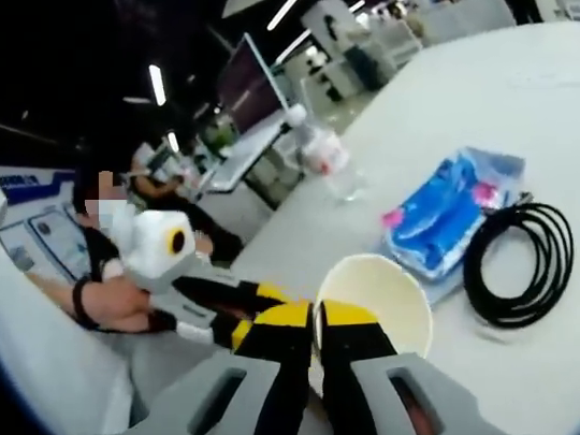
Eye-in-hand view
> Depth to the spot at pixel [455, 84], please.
35.9 centimetres or so.
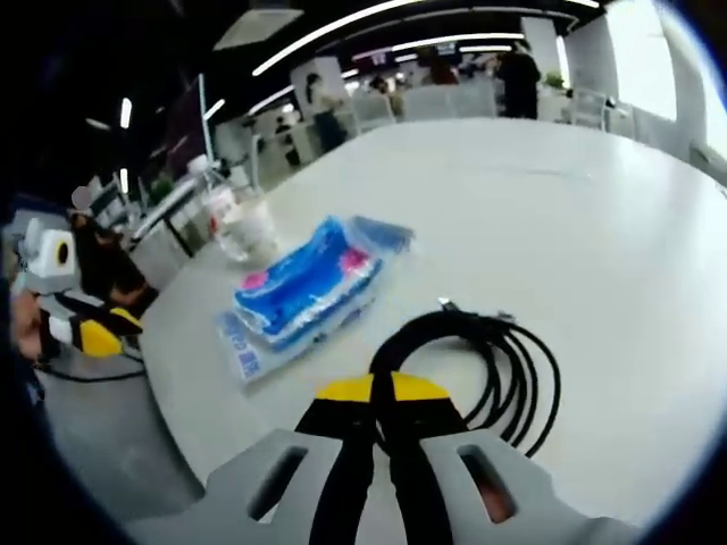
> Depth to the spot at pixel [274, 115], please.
333.5 centimetres or so.
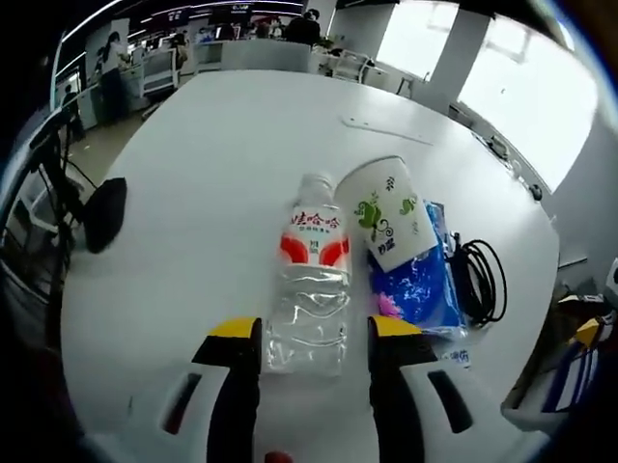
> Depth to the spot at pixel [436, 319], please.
12.9 centimetres or so.
